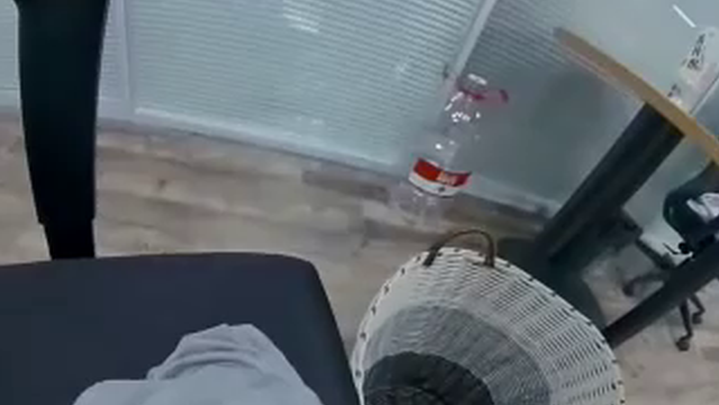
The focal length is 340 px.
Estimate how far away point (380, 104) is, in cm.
115.2
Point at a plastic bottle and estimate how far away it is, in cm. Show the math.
Position in the image: (437, 176)
Edge pixels: (411, 221), (488, 86)
Apparent span = √((488 − 411)² + (221 − 86)²) = 155 px
True span ≈ 50.7 cm
Depth = focal length × true span / apparent span = 340 × 50.7 / 155 = 111.2 cm
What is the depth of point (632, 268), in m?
1.442
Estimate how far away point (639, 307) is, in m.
0.826
